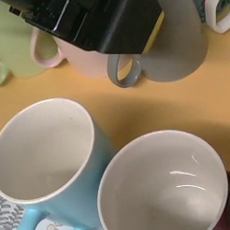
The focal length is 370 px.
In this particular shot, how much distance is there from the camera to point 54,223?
1.129 ft

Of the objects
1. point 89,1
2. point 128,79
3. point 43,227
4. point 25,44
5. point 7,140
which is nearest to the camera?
point 89,1

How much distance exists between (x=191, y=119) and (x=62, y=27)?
0.534ft

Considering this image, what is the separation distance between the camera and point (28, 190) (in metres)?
0.28

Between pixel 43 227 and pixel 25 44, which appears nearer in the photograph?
pixel 43 227

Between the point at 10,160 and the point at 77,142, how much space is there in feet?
0.17

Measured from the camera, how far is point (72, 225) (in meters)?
0.28

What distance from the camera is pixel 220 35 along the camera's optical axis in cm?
39.1

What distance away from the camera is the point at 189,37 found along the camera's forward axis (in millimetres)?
345

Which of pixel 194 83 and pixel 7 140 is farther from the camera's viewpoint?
pixel 194 83

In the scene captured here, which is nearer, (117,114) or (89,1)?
(89,1)

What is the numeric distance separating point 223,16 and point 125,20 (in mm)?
175

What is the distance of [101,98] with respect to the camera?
0.40 meters

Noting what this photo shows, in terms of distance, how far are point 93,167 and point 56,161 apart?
0.08 metres

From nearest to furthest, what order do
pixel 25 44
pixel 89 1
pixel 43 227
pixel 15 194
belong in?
pixel 89 1
pixel 15 194
pixel 43 227
pixel 25 44

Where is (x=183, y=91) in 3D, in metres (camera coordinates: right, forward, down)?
(0.070, 0.369, -0.024)

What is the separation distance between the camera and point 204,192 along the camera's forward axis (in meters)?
0.29

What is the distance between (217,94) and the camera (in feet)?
1.15

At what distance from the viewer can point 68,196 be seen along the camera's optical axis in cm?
24.4

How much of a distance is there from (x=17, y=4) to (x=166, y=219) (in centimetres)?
19.4

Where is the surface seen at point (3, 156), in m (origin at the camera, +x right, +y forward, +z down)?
(-0.082, 0.279, 0.031)

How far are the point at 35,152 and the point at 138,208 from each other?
3.71 inches

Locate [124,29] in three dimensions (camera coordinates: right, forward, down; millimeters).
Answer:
(7, 257, -59)
